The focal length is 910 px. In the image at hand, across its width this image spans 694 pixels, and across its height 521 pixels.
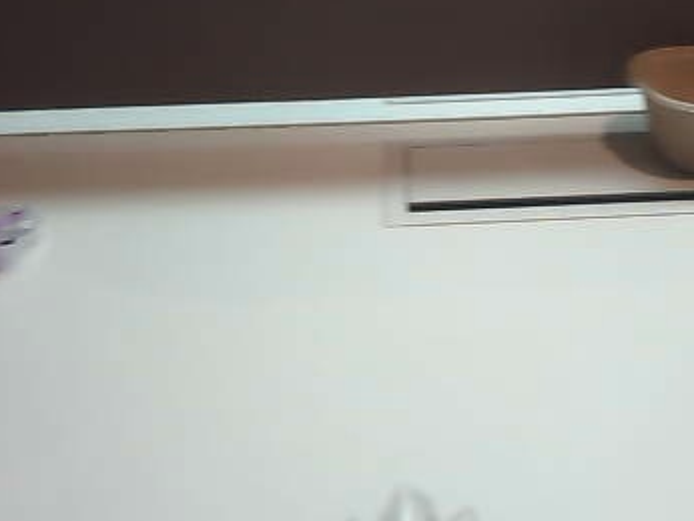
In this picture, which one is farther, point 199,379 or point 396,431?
point 199,379

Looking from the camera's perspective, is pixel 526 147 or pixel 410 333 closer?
pixel 410 333

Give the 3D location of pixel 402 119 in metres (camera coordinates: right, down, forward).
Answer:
(0.038, -0.098, 0.629)

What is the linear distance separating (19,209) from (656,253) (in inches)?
13.90

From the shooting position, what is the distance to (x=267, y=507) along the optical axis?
0.327 meters

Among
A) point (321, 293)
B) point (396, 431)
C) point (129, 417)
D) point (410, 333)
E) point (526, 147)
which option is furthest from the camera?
point (526, 147)

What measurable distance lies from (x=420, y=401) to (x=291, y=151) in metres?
0.272

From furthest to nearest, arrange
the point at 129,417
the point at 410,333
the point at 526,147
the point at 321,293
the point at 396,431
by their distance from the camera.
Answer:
1. the point at 526,147
2. the point at 321,293
3. the point at 410,333
4. the point at 129,417
5. the point at 396,431

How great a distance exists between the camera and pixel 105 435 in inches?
14.56

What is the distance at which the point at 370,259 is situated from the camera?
470 mm

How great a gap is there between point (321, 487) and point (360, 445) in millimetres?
25

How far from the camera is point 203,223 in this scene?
0.519m

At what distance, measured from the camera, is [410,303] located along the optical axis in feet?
1.414

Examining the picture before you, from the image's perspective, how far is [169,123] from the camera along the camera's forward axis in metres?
0.641

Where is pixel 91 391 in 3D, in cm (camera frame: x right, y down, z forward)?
(-10.5, 5.4, 39.6)

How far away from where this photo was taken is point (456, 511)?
31.5cm

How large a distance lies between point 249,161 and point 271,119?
57 mm

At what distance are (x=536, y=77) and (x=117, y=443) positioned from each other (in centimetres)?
37.2

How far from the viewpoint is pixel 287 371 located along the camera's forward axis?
0.394 meters

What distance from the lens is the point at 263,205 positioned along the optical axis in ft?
1.752

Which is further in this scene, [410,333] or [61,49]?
[61,49]

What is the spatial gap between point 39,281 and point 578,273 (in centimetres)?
26.9

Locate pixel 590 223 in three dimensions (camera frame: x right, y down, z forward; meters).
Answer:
(0.132, -0.020, 0.483)
